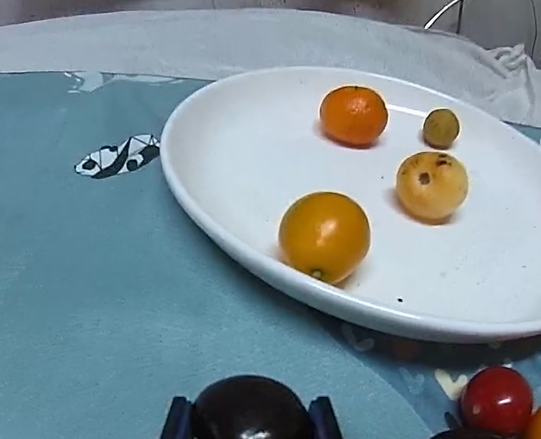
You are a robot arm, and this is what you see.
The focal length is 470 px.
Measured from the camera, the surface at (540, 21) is 1127 mm away.
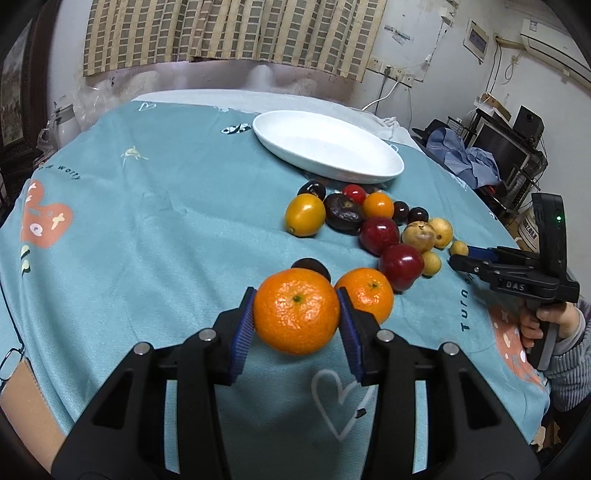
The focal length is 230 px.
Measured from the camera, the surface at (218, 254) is 175 mm away.
